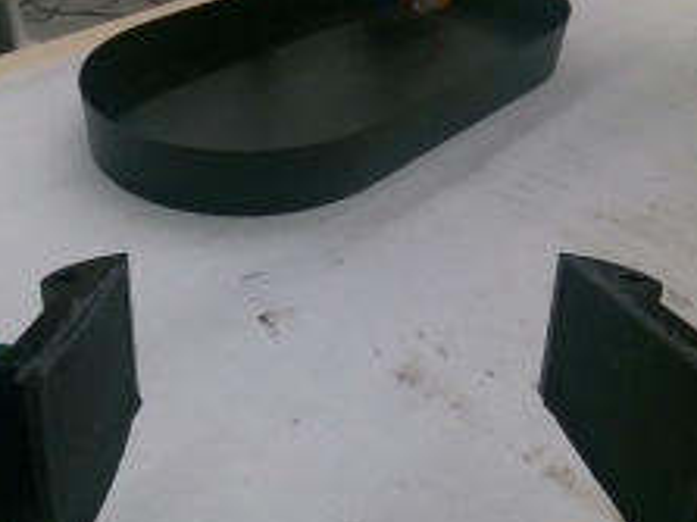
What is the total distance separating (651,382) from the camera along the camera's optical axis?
0.283ft

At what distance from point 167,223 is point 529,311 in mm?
141

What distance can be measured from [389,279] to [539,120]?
152 mm

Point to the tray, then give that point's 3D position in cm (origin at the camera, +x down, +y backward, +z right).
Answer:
(323, 92), at (-8.9, -36.4, -1.4)

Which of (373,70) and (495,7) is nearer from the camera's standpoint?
(373,70)

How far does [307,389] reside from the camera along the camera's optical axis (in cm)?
20.4

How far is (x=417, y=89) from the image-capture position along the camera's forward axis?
372 mm

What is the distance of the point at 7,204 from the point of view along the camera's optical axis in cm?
27.0

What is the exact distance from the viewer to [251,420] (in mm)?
193

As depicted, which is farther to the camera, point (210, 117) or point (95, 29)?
point (95, 29)

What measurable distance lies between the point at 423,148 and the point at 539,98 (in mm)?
93

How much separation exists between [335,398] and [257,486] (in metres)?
0.038

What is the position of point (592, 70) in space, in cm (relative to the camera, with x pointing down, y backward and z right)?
(-10.8, -40.4, 13.6)

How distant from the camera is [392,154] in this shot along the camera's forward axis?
29.6cm

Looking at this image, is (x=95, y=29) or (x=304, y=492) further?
(x=95, y=29)

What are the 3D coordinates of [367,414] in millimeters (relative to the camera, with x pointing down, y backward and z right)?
(45, -198, 5)

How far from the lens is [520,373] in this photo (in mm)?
216

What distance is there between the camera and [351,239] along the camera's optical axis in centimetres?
26.5
